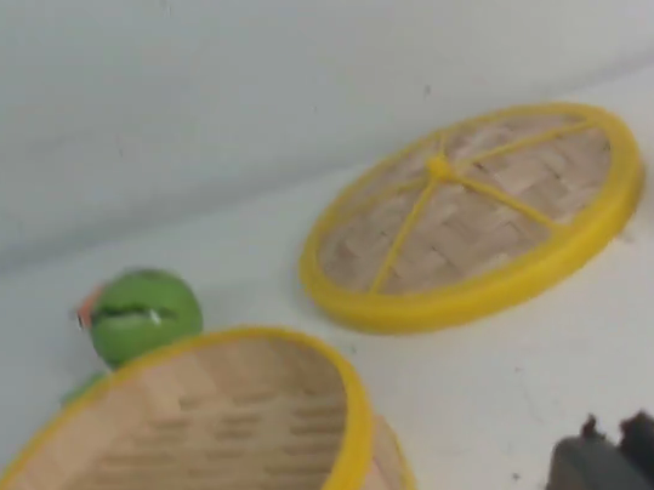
- distance between the point at (191, 20) and the point at (387, 135) (m): 0.178
- camera depth of the point at (209, 330) (m): 0.766
- distance from camera to the point at (387, 135) (m): 0.879
- distance from camera to the point at (191, 468) (m): 0.585
